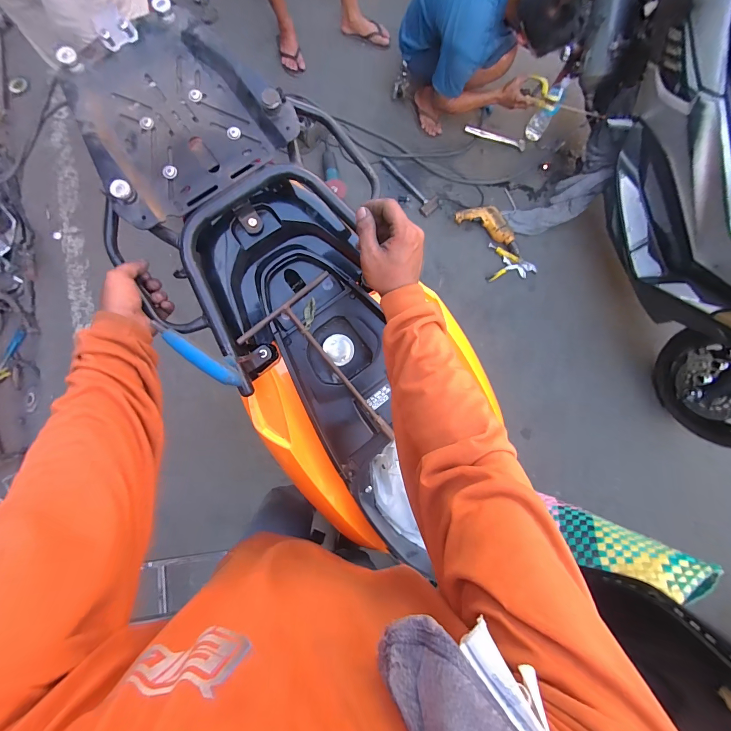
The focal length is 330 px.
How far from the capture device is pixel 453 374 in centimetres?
35.8

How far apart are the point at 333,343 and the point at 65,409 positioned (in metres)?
0.343

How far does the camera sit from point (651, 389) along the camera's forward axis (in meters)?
1.342

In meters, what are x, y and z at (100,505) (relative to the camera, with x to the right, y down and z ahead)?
(-0.223, 0.118, 0.278)

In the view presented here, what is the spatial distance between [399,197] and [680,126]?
89.1cm

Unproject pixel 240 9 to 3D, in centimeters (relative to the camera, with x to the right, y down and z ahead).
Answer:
(-53.7, -152.5, 141.6)

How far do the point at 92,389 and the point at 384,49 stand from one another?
1842 millimetres

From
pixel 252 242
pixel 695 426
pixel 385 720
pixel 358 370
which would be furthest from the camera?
pixel 695 426

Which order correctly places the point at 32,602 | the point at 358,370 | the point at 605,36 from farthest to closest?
the point at 605,36, the point at 358,370, the point at 32,602

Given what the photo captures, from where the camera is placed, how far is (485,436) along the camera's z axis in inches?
12.27

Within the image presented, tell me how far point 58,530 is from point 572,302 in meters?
1.610

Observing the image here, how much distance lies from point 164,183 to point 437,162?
134.0cm

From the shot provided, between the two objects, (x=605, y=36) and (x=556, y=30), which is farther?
(x=605, y=36)

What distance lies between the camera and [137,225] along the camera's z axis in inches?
16.76

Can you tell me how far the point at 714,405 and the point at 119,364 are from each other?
1639mm

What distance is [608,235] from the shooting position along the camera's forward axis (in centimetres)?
121.7

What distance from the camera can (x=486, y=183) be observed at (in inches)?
56.62

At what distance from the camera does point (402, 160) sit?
1405mm

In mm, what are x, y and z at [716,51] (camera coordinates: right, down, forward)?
(888, -794, 836)

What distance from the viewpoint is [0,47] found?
138.8 cm

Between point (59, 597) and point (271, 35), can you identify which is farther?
point (271, 35)

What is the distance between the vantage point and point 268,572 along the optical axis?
344mm

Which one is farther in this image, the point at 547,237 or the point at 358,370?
the point at 547,237
